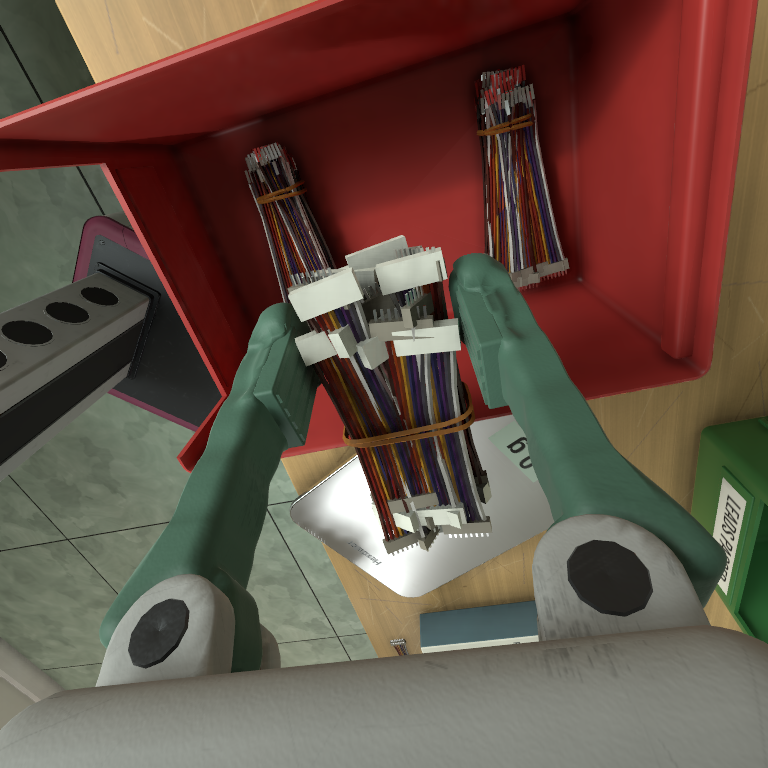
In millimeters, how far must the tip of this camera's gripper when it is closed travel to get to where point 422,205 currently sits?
148

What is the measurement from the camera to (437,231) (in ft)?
0.847

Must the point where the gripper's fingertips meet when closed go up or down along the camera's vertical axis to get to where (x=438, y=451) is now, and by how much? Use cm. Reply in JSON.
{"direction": "down", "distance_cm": 4.2}

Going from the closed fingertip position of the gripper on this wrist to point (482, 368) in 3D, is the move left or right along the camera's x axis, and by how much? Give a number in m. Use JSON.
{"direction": "right", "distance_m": 0.024}

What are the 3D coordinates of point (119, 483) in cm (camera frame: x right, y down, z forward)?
(-88.8, 33.4, 140.4)

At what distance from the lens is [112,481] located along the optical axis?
1400 mm

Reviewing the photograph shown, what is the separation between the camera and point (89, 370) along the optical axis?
704 mm

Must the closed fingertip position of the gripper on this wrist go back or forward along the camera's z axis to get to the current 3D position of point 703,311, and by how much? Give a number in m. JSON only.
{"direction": "forward", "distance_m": 0.023}

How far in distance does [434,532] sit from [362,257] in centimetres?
10.2

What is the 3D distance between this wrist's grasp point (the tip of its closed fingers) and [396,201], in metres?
0.147

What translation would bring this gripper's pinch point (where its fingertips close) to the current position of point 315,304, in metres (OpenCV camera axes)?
(-0.018, -0.002, -0.022)

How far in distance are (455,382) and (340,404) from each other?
1.42 inches

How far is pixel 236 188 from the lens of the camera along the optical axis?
0.251m

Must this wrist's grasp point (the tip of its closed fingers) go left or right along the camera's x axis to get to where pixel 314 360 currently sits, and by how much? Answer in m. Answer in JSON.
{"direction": "left", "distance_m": 0.020}

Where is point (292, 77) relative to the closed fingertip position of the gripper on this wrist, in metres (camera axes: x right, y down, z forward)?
(-0.037, -0.107, 0.039)

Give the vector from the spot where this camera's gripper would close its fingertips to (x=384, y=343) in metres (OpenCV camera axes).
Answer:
(0.001, 0.008, -0.014)

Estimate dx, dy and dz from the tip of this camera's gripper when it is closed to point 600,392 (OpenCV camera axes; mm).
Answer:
(90, 23, 39)

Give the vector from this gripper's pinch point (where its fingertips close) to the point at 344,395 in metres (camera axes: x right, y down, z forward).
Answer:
(-0.012, 0.023, -0.005)

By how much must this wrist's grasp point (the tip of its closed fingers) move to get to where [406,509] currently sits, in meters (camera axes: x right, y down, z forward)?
(0.009, 0.065, 0.017)
